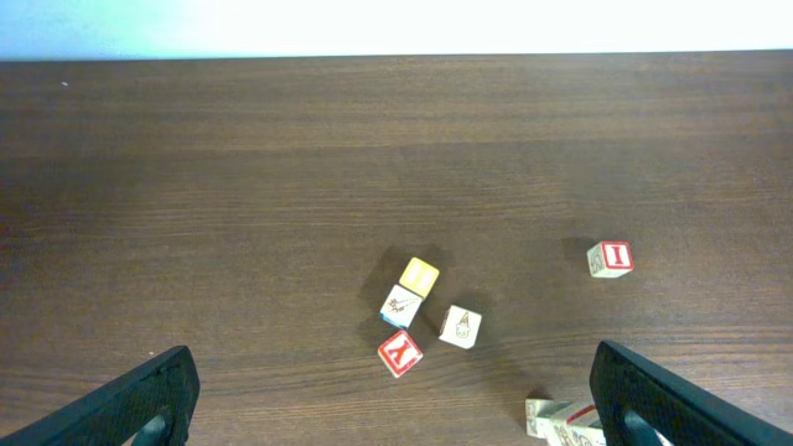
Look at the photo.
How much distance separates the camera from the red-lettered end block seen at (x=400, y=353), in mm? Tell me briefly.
The distance between the lens and the red-lettered end block seen at (x=400, y=353) is 361 mm.
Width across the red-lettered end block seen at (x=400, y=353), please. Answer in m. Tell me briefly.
The breadth of the red-lettered end block seen at (x=400, y=353) is about 0.033 m.
